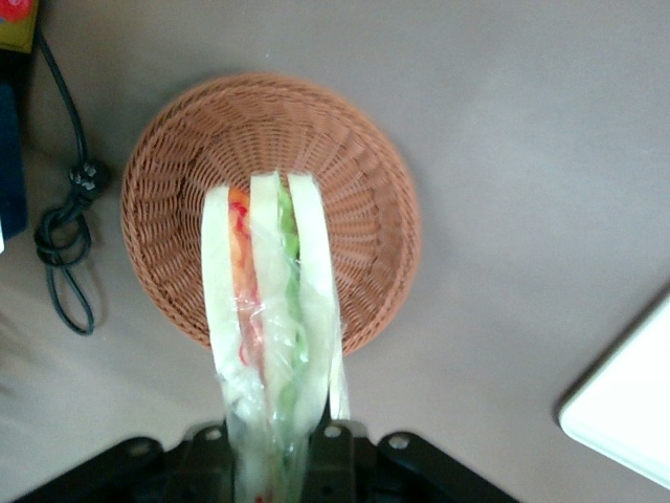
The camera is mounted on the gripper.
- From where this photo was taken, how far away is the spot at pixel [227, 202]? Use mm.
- Roughly 147 mm.
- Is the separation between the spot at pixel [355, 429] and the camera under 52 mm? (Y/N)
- N
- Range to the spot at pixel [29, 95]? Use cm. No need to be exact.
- About 43 cm from the camera.
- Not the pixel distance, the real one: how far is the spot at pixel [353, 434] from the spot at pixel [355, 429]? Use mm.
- Straight line: 7 mm.
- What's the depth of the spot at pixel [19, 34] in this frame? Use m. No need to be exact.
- About 0.37 m.
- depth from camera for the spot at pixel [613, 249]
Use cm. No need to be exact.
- Roughly 41 cm from the viewpoint.
